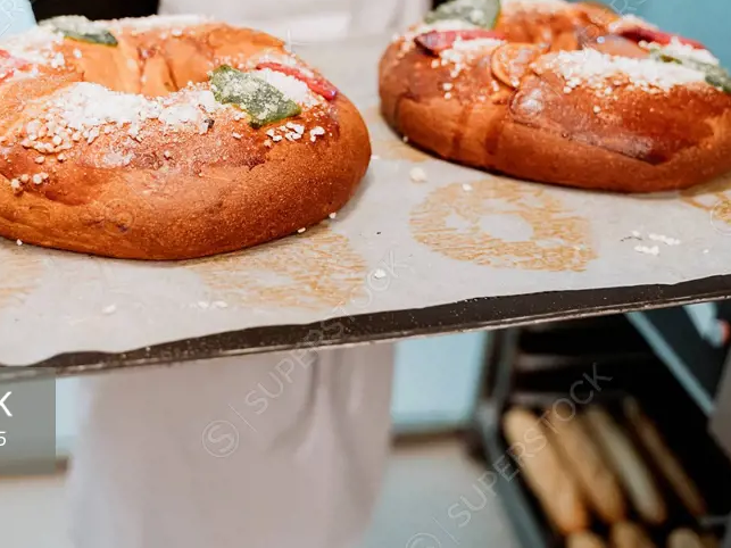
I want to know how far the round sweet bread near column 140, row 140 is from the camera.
About 75.0cm.
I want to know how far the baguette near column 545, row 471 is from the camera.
About 119.3cm.
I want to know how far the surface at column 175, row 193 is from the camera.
About 73.7cm.
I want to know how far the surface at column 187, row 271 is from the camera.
About 74.0cm.
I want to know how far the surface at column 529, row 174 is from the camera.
About 86.2cm.
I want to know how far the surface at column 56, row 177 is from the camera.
About 73.9cm.
